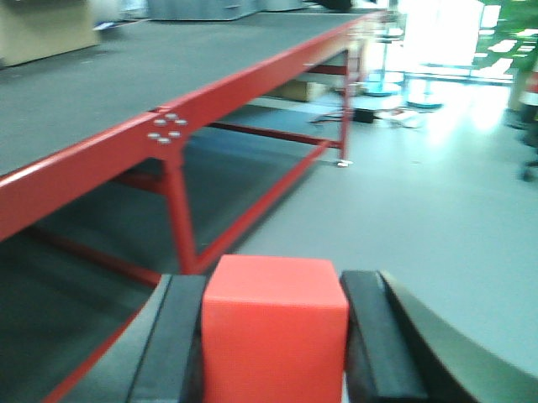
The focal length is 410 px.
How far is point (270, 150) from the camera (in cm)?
257.2
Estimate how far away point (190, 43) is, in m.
1.750
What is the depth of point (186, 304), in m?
0.100
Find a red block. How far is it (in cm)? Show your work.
Pixel: (275, 311)
Edge pixels: (202, 329), (346, 329)
Size in pixels = 346 − 202 = 144 px
Real size ≈ 3.4 cm
Depth = focal length × real size ÷ size in pixels = 410 × 3.4 ÷ 144 = 9.7 cm
